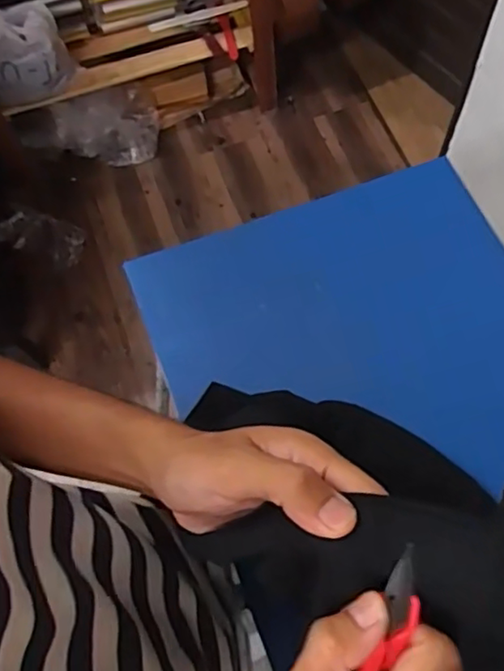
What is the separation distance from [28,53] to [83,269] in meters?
0.555

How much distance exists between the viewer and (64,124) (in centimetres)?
176.6

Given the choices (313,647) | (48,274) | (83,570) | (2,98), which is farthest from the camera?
(48,274)

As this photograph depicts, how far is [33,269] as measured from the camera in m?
1.809

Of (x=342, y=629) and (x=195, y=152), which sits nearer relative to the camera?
(x=342, y=629)

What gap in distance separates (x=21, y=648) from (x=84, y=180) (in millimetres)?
1708

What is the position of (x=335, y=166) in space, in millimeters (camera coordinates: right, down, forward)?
(265, -533, 1909)

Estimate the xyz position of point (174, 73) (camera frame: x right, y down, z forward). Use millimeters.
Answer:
(-231, -805, 1890)

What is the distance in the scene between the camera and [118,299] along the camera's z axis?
5.530 ft

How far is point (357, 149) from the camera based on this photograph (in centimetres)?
188.2

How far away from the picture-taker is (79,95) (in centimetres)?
170.5

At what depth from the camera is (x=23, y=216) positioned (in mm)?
1829

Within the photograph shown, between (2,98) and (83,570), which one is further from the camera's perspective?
(2,98)

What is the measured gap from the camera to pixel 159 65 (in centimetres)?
167.1

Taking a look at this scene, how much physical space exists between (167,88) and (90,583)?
5.938 ft

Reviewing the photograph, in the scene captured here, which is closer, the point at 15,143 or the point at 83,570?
the point at 83,570

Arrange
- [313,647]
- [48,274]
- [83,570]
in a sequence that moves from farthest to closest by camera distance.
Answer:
[48,274]
[83,570]
[313,647]

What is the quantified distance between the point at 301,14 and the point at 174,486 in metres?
1.740

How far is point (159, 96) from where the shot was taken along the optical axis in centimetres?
194.4

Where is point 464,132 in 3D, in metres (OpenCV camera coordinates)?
(0.525, -0.501, 1.471)

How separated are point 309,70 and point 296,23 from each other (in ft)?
0.636

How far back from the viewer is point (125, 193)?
1845mm

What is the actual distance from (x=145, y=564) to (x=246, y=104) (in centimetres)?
184.9
